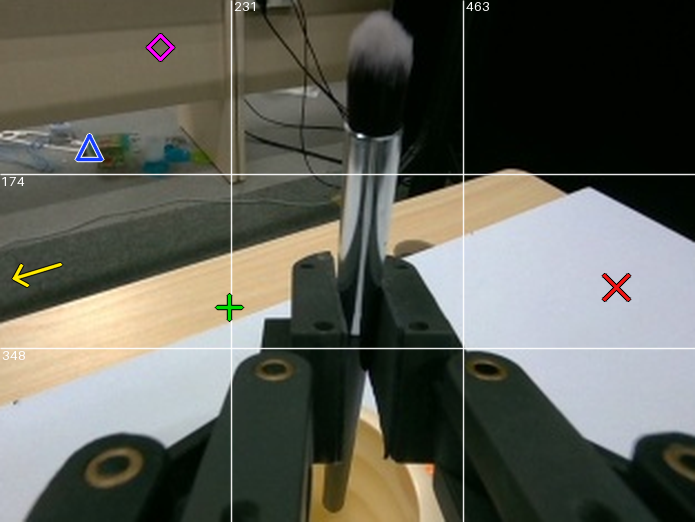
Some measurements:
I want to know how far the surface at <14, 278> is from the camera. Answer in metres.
Approx. 1.31 metres.
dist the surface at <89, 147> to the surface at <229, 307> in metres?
Approx. 1.78 metres.
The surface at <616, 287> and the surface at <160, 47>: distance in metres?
Approx. 1.43 metres.
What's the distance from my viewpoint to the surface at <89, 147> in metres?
Approx. 1.83 metres.
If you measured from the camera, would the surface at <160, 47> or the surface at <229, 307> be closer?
The surface at <229, 307>.
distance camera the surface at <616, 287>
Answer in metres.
Approx. 0.45 metres.
